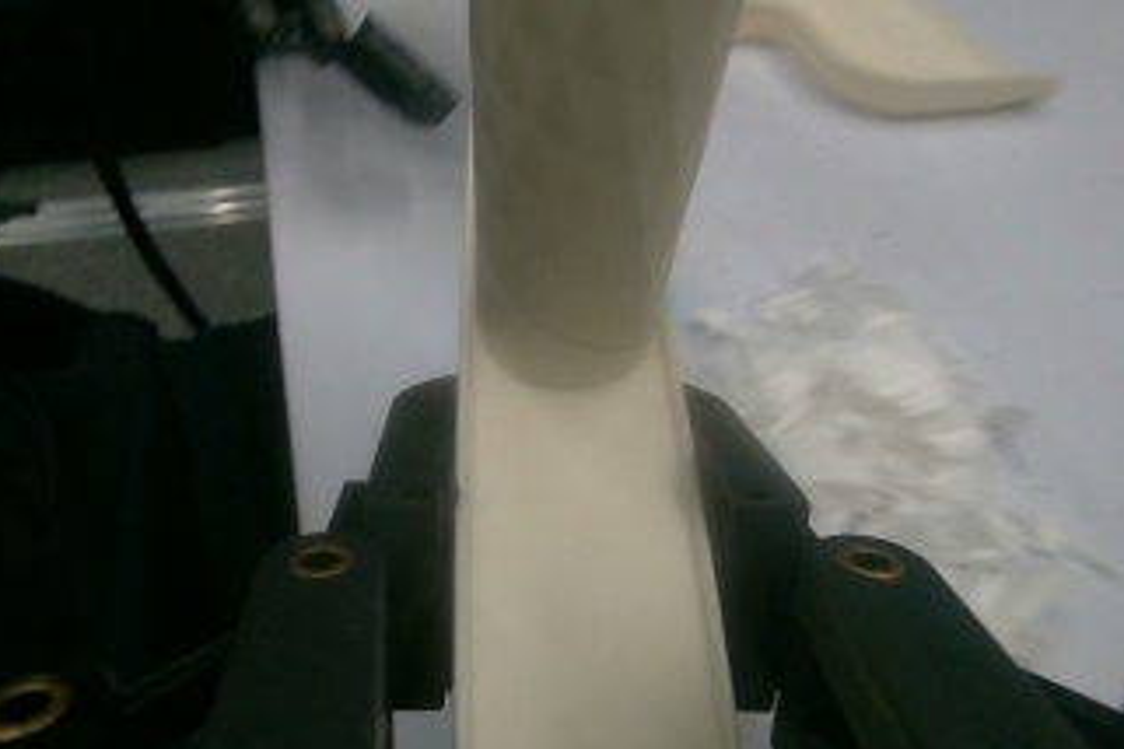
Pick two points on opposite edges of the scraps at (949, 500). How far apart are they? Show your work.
Actual size ≈ 12.1 cm
Edges: (749, 310), (1058, 604)
Size in pixels = sqrt((1058 - 749)^2 + (604 - 310)^2) = 427 px
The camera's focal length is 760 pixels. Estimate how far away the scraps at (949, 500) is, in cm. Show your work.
Distance from the camera = focal length * actual size / size in pixels = 760 * 12.1 / 427 = 21.5 cm
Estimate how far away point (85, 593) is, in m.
0.226
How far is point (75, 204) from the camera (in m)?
1.331
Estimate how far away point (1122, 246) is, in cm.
29.0
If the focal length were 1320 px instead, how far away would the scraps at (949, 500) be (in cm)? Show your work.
Distance from the camera = focal length * actual size / size in pixels = 1320 * 12.1 / 427 = 37.4 cm
